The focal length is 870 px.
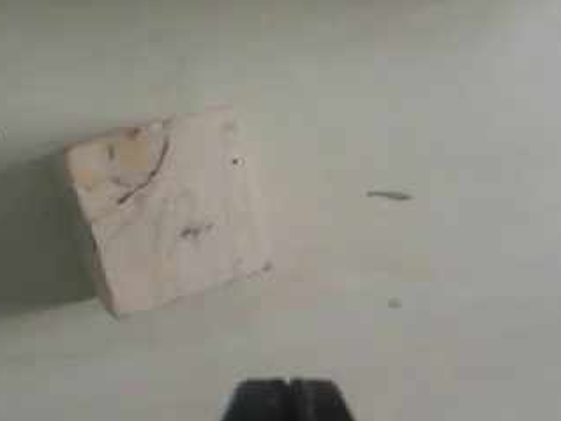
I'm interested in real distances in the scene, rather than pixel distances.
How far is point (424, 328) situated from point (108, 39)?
0.405 feet

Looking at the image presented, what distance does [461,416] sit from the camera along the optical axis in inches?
10.43

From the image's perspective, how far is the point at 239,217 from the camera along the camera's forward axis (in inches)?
7.88

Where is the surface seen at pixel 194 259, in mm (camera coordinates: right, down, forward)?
(-19, 11, 197)

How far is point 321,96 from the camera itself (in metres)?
0.247

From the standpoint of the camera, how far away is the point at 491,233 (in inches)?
10.50

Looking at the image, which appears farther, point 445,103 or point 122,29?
point 445,103

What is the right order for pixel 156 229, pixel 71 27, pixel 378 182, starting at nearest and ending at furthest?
pixel 156 229, pixel 71 27, pixel 378 182

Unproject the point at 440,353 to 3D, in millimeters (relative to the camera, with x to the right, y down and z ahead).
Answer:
(48, 43, 262)

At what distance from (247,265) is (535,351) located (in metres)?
0.118

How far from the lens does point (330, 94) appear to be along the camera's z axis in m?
0.248

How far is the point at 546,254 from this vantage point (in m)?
0.273

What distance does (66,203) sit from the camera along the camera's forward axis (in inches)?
8.61

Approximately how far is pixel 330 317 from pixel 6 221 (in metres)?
0.093

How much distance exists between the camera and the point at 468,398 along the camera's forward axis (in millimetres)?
265

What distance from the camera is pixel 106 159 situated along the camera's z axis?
190 mm

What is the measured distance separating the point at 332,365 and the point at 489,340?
0.172 ft

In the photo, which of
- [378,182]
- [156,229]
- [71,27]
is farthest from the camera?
[378,182]

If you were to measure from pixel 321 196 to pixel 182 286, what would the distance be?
0.216 ft

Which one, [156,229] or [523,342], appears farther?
[523,342]

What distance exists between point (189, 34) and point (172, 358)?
88mm

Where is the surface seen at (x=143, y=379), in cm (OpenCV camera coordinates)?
(-3.7, 4.5, 23.3)

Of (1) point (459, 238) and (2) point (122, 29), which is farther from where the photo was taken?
(1) point (459, 238)
